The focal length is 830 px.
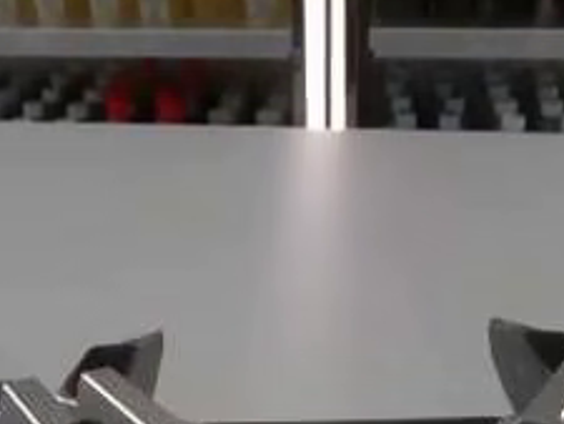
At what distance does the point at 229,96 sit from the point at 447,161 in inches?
31.70

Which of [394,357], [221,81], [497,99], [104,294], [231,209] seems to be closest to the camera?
[394,357]

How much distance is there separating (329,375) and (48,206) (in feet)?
0.743

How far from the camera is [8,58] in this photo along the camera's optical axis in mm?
1424

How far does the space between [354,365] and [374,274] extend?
0.241ft

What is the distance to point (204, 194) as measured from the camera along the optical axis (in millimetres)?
505

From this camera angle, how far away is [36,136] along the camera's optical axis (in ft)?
1.945

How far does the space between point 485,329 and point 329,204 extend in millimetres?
142

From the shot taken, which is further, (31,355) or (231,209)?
(231,209)

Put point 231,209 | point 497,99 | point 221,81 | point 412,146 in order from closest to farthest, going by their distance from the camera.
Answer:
point 231,209 → point 412,146 → point 497,99 → point 221,81

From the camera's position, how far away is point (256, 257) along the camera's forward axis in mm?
441

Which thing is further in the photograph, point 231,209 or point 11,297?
point 231,209

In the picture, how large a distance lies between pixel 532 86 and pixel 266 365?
997 mm

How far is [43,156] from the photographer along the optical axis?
0.562 meters

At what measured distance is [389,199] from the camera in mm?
494

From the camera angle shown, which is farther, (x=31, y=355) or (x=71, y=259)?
(x=71, y=259)

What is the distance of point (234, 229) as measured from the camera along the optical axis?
46.7 cm

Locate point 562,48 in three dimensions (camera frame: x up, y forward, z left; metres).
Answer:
(0.211, 1.052, -0.363)

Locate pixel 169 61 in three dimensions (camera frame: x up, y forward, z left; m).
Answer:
(0.241, 1.326, 0.180)

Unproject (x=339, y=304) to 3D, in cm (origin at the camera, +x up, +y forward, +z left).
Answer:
(-4.4, 40.1, -2.8)

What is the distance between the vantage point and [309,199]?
0.498 metres

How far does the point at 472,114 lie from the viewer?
1233 mm

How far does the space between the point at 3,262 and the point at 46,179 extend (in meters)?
0.102
